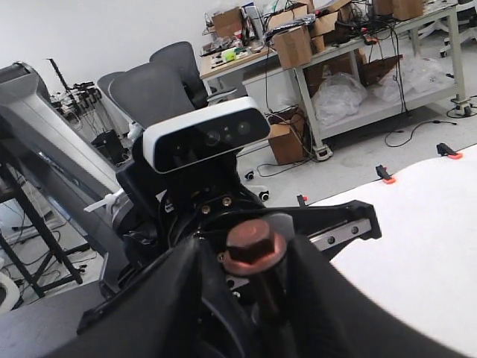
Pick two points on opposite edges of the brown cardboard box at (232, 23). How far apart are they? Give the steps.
Actual size ≈ 26.4 cm
Edges: (216, 29), (242, 20)
Size in pixels = sqrt((242 - 216)^2 + (29 - 20)^2) = 28 px
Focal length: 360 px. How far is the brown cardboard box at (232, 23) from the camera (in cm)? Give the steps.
Depth = focal length * actual size / size in pixels = 360 * 26.4 / 28 = 339.4 cm
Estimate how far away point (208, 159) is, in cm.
19.6
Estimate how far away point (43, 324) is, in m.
0.67
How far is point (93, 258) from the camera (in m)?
2.37
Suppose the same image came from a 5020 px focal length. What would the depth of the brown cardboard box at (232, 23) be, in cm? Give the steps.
Depth = focal length * actual size / size in pixels = 5020 * 26.4 / 28 = 4733.1 cm
